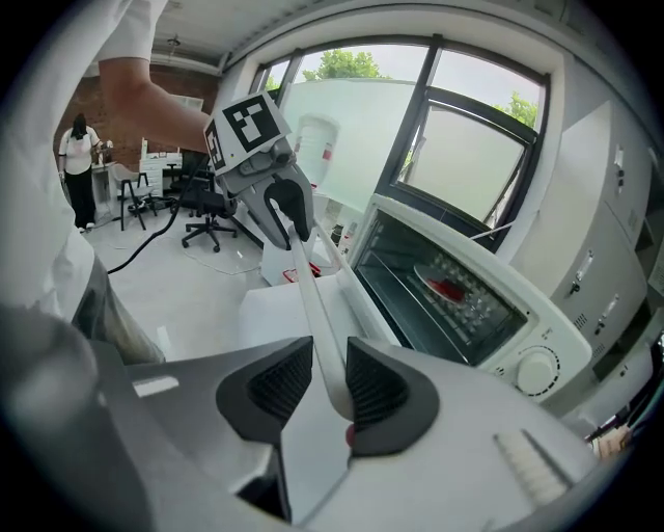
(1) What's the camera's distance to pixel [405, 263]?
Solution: Close to 18.2 inches.
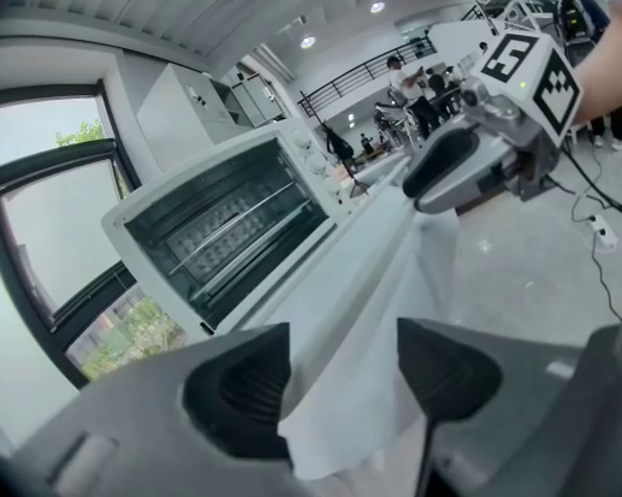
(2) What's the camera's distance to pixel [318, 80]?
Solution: Close to 181.4 inches.
